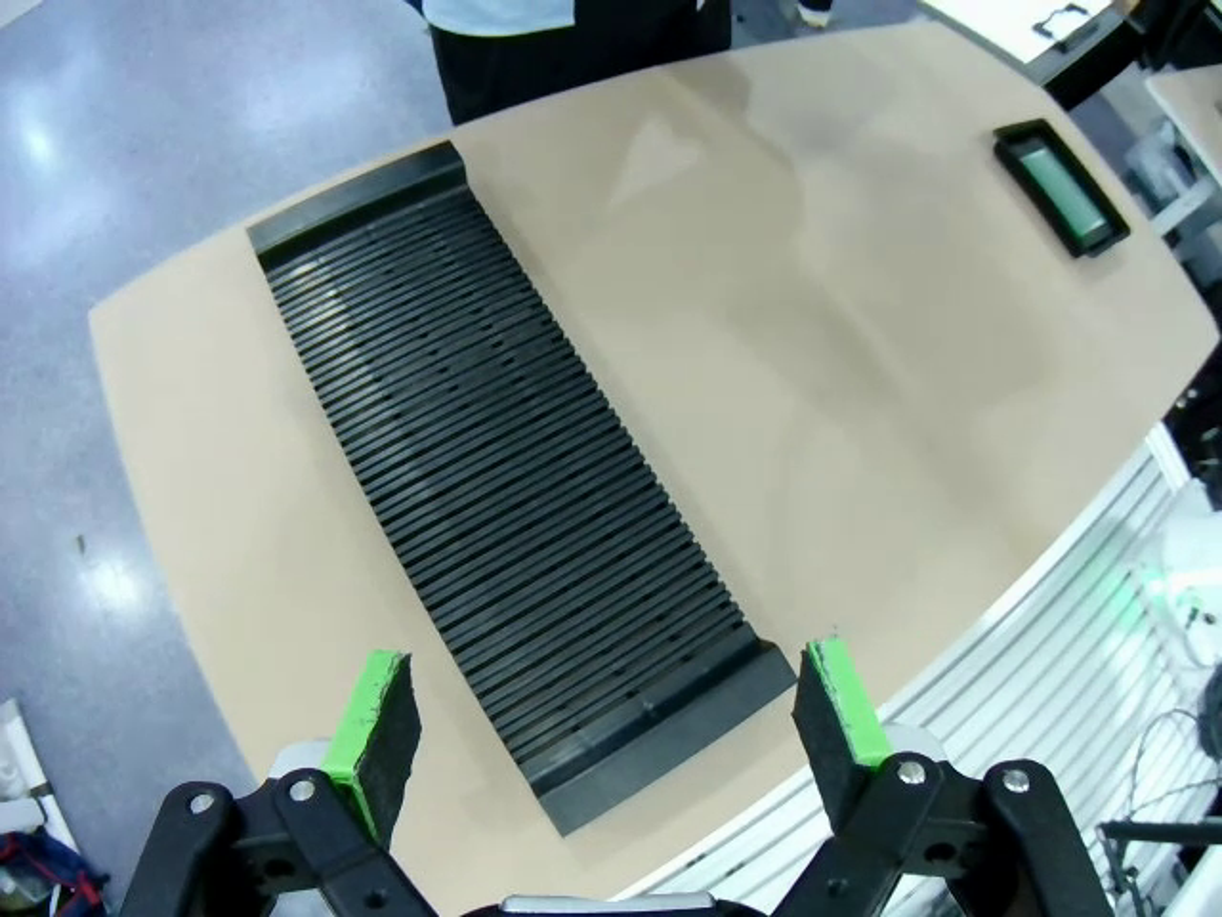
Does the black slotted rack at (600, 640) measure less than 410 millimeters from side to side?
Yep
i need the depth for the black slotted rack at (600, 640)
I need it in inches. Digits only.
17.0
